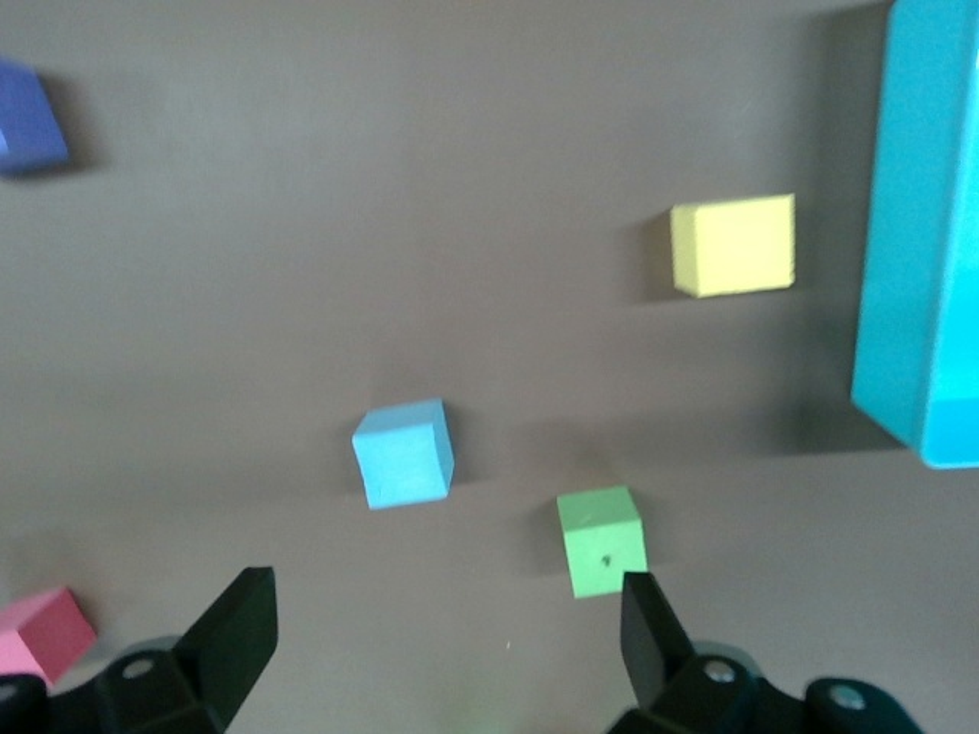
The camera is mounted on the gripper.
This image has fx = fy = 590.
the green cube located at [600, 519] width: 6.1 centimeters.
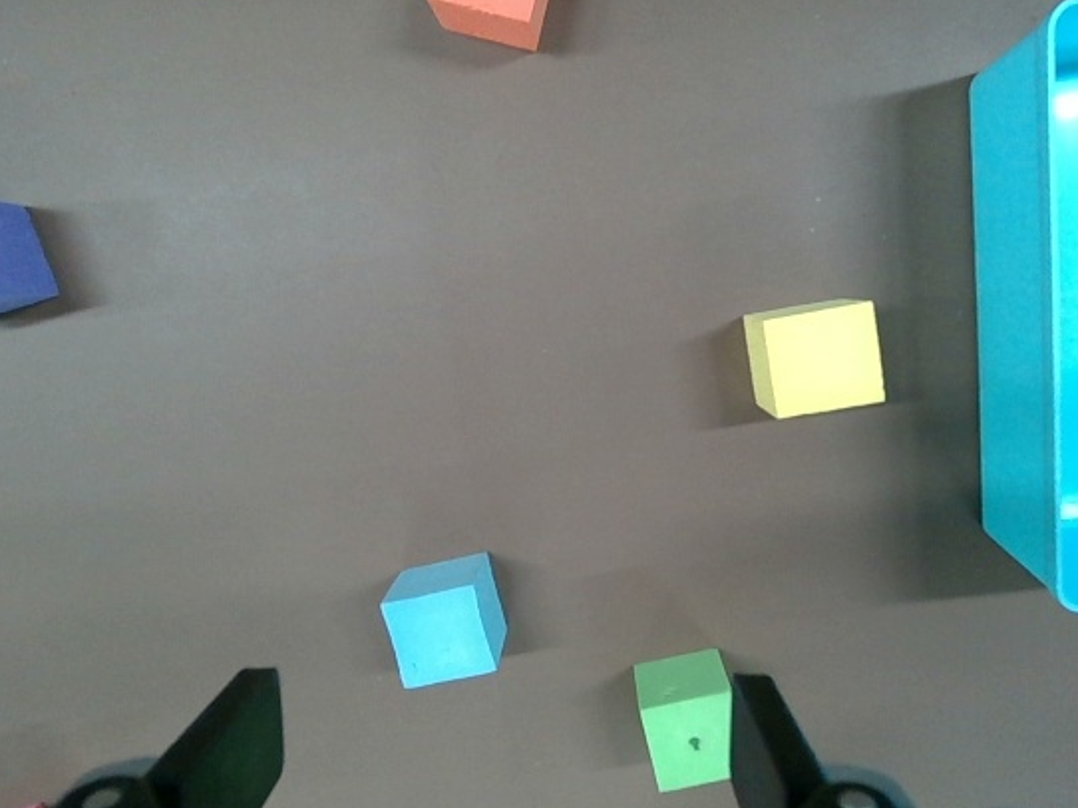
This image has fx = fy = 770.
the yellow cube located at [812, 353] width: 7.5 centimeters.
